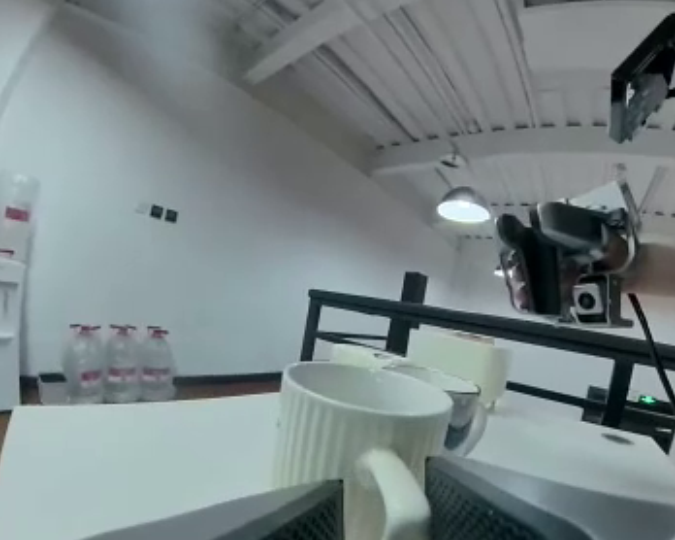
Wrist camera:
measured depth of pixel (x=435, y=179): 411.1 cm
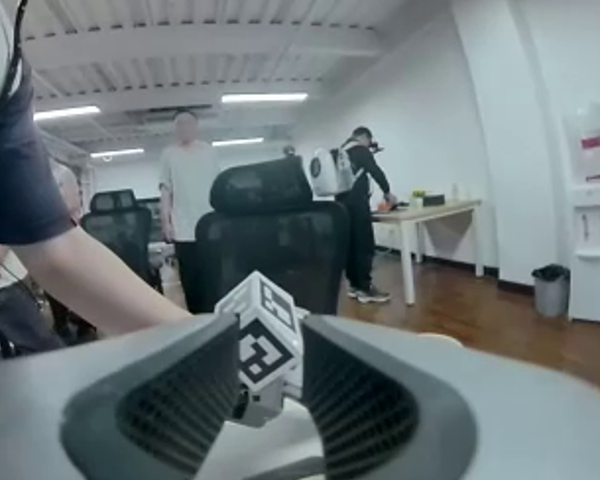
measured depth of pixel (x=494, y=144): 205.9 cm
